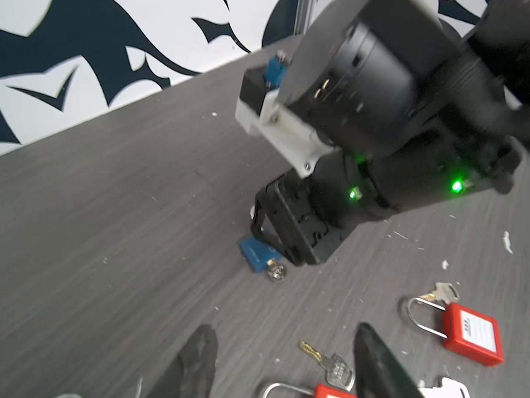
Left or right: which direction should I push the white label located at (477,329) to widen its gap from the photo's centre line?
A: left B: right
B
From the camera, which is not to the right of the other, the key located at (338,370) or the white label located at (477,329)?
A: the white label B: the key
B
